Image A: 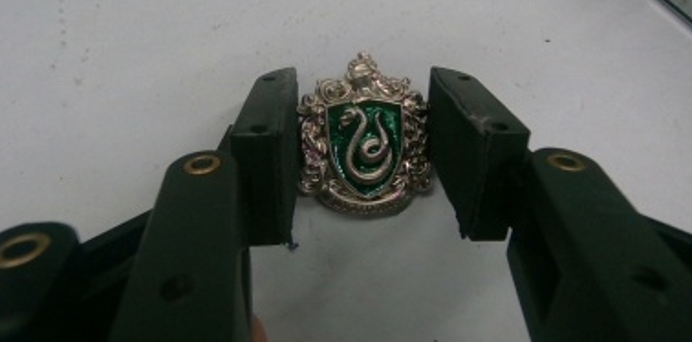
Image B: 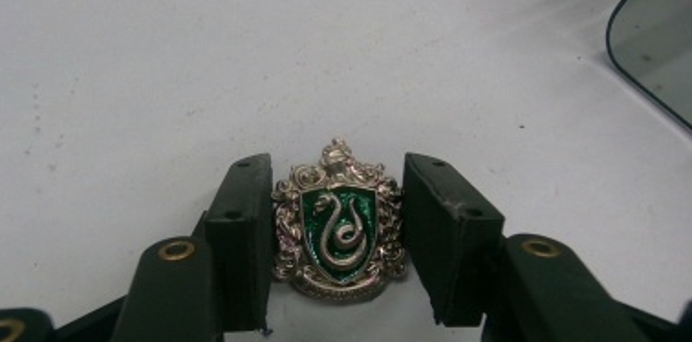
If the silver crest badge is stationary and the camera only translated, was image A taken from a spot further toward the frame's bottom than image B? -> yes
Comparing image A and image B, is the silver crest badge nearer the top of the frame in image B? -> no
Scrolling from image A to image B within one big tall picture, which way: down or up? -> up
